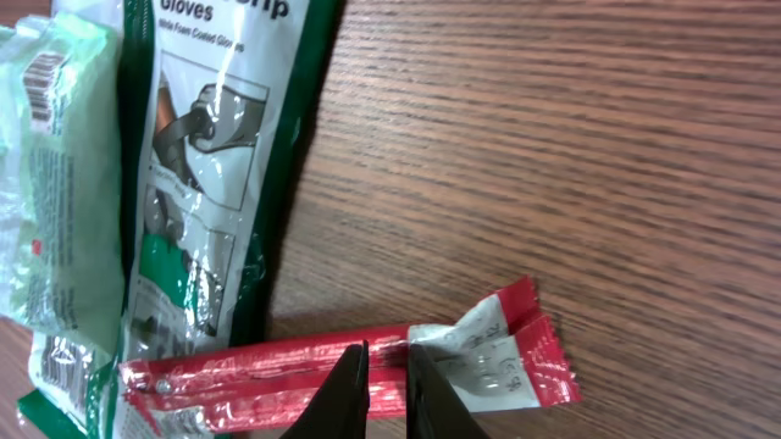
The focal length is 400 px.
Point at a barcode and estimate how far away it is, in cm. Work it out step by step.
Location: (42, 71)
Opposite edges: (32, 126), (46, 53)
Span in pixels = sqrt((46 - 32)^2 + (126 - 53)^2) = 74 px
Real span: about 2.6 cm
Distance from the camera = focal length * real span / span in pixels = 400 * 2.6 / 74 = 14.1 cm
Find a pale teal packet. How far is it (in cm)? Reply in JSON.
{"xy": [61, 266], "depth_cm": 13.9}
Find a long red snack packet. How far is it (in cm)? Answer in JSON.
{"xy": [239, 389], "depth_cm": 13.1}
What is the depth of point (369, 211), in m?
0.117
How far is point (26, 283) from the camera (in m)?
0.146
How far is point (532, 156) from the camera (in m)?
0.094
